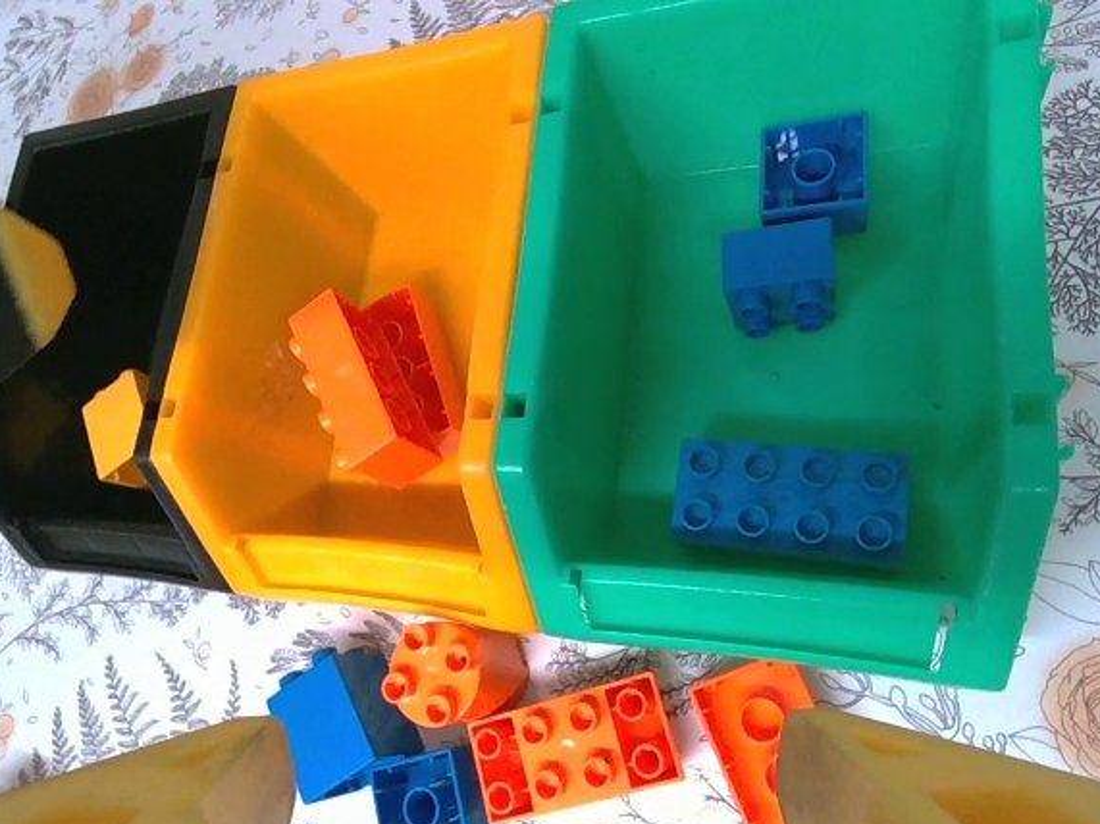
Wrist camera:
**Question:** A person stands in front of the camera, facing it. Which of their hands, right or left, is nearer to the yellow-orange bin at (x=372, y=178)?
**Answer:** right

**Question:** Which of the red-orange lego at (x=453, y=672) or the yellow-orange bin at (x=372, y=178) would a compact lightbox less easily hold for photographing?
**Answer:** the yellow-orange bin

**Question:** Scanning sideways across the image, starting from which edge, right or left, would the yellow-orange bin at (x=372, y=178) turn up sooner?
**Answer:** left

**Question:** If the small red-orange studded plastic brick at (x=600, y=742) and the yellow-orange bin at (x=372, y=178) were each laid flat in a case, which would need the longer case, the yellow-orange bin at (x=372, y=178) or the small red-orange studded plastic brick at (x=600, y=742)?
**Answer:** the yellow-orange bin

